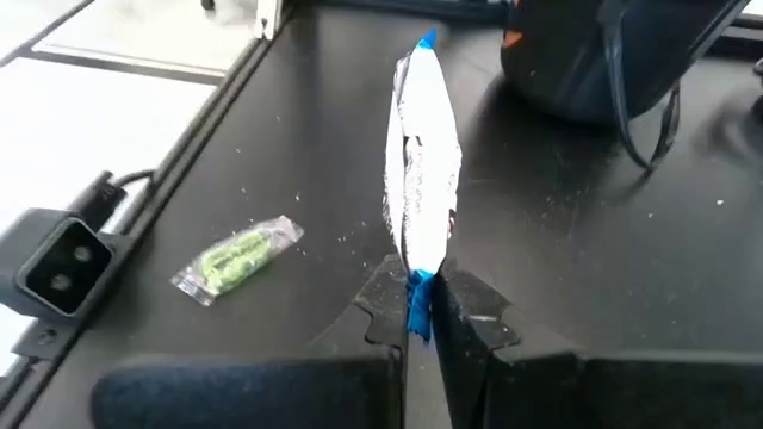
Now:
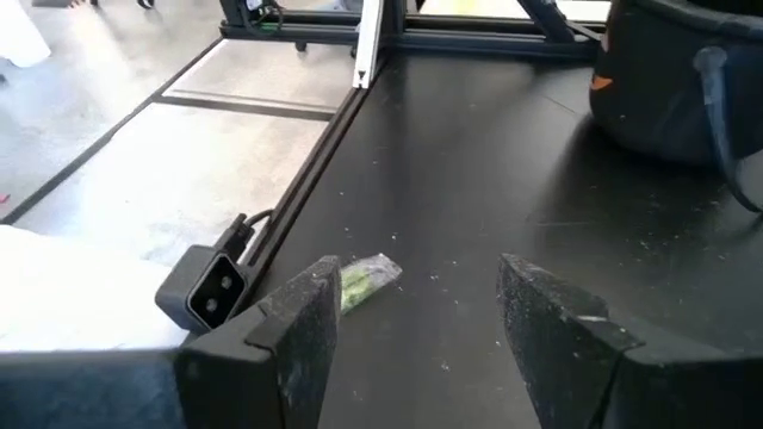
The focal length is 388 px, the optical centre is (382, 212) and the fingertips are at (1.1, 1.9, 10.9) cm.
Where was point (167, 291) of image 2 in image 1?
out of view
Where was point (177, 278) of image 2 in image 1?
[2, 250]
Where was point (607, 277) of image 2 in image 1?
[516, 233]
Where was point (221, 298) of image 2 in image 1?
[76, 273]
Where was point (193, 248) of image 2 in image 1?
[32, 212]
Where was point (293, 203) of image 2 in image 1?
[180, 162]
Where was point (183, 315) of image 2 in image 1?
[14, 297]
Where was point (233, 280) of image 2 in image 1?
[93, 251]
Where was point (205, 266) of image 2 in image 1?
[47, 234]
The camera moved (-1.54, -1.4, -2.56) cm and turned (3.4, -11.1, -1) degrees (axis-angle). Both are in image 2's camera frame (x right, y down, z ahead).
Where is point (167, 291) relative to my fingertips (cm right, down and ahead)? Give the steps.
Same point in image 1: out of view, so can't triangulate
Depth ≈ 23.4 cm
Right of the camera = (x - centre x) * depth / focal length = (167 - 382) * 23.4 / 388 = -13.0 cm
Down from the camera = (y - centre y) * depth / focal length = (291 - 212) * 23.4 / 388 = 4.8 cm
From the fingertips = (right, down, depth) - fingertips = (-13.0, 4.8, 23.4) - (1.1, 1.9, 10.9) = (-14.1, 2.9, 12.5) cm
Between the fingers? no
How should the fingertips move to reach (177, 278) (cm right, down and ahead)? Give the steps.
Same point in image 1: (2, 250)
Lens distortion: small
Corrected for the turn = (2, 250) rotated by (-3.4, 11.1, 1) degrees = (125, 261)
Parallax in x = 125 - 177 = -52 px
Pixels from centre = 125 - 382 = -257 px
Depth = (focal length * move right - pixels from centre * move ahead) / parallax = (388 * (-1.54) - (-257) * (-2.56)) / (-52) = (-597.52 - 657.92) / (-52) = -1255.44 / (-52) = 24.1 cm
Right of the camera = (x - centre x) * depth / focal length = (177 - 382) * 24.1 / 388 = -12.7 cm
Down from the camera = (y - centre y) * depth / focal length = (278 - 212) * 24.1 / 388 = 4.1 cm
From the fingertips = (right, down, depth) - fingertips = (-12.7, 4.1, 24.1) - (1.1, 1.9, 10.9) = (-13.8, 2.2, 13.2) cm
Between the fingers? no
